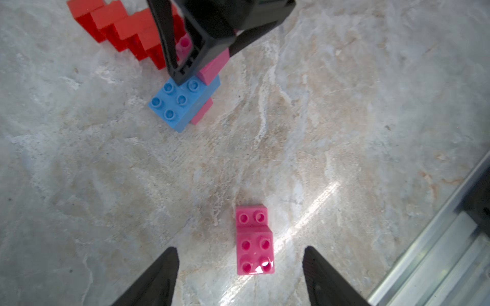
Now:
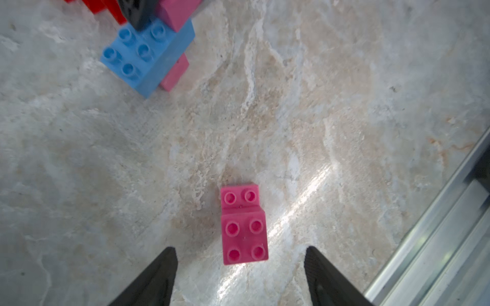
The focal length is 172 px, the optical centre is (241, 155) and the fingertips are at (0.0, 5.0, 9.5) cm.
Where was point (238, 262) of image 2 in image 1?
[248, 274]
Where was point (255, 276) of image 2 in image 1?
[261, 287]
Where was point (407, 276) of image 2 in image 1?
[399, 297]
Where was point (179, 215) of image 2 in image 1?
[198, 229]
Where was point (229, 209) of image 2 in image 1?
[242, 228]
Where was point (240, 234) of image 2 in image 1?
[251, 250]
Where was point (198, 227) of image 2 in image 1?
[215, 241]
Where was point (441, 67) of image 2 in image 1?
[432, 109]
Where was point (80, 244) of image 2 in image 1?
[117, 249]
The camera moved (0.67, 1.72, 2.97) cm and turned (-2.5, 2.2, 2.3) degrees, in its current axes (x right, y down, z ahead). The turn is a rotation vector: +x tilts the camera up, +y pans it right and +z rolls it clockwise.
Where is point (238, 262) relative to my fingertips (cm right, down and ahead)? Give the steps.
Match in image 1: (248, 274)
Lens distortion: small
Corrected for the turn = (248, 274) rotated by (2.5, -2.2, -2.3) degrees = (246, 263)
Shift in x = 246 - 238 = 8 px, too small to triangulate
Estimated depth ≈ 11.3 cm
Right of the camera ≈ -0.2 cm
Down from the camera ≈ 6.6 cm
Offset = (right, down, depth) - fingertips = (-0.2, 6.6, 11.3) - (0.0, 5.0, 9.5) = (-0.2, 1.6, 1.8) cm
Is that point where the fingertips would close? no
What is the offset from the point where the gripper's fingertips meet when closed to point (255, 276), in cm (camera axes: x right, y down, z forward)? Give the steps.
Match in image 1: (261, 287)
Lens distortion: small
Corrected for the turn = (261, 287) rotated by (2.5, -2.2, -2.3) degrees = (259, 274)
Shift in x = 259 - 255 = 4 px, too small to triangulate
Estimated depth ≈ 15.4 cm
Right of the camera ≈ 1.3 cm
Down from the camera ≈ 10.2 cm
Offset = (right, down, depth) - fingertips = (1.3, 10.2, 15.4) - (0.0, 5.0, 9.5) = (1.3, 5.2, 5.9) cm
Is that point where the fingertips would close? no
